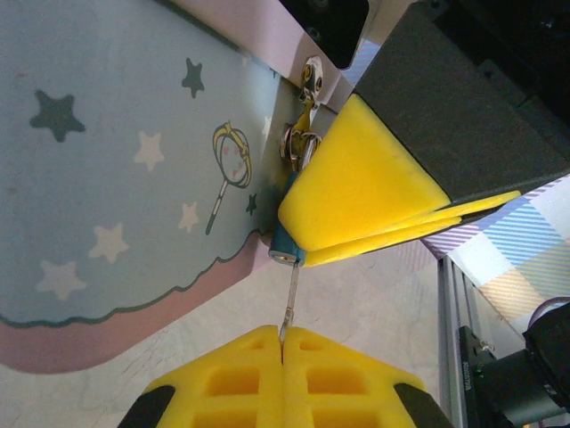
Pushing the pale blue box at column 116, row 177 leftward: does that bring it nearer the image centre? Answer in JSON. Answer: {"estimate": "no"}
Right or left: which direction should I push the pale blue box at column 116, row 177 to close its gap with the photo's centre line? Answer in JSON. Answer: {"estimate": "right"}
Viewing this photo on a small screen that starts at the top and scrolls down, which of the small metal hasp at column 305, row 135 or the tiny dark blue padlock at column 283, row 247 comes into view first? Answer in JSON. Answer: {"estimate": "the small metal hasp"}
